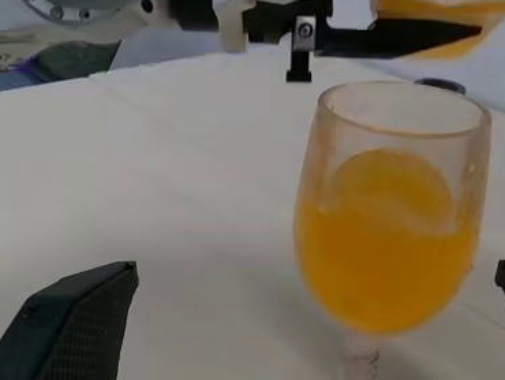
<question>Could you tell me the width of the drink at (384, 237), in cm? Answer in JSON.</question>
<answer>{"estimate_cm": 6.2}</answer>
